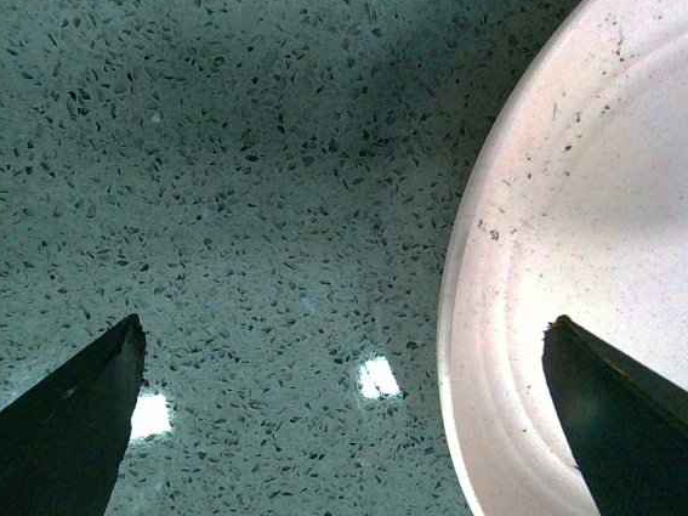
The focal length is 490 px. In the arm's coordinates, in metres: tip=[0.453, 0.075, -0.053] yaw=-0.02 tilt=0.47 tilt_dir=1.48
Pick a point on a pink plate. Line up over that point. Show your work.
Pink plate: pixel (590, 249)
Where the gripper would land: (324, 299)
Gap right in the image ~ 0.078 m
Gap up in the image ~ 0.016 m
Image right, in the arm's axes = (cos(yaw), sin(yaw)) = (cos(-0.02), sin(-0.02)) = (1.000, -0.020)
Image up, in the arm's axes = (-sin(yaw), cos(yaw)) = (0.020, 1.000)
Move = gap right * image right + gap up * image up = 0.078 * (1.000, -0.020) + 0.016 * (0.020, 1.000) = (0.078, 0.014) m
Target = tip + move = (0.453, 0.075) + (0.078, 0.014) = (0.531, 0.089) m
Distance to move = sqrt(0.078**2 + 0.014**2) = 0.079 m
Already lined up (within 0.02 m)? 0.079 >= 0.02, so no
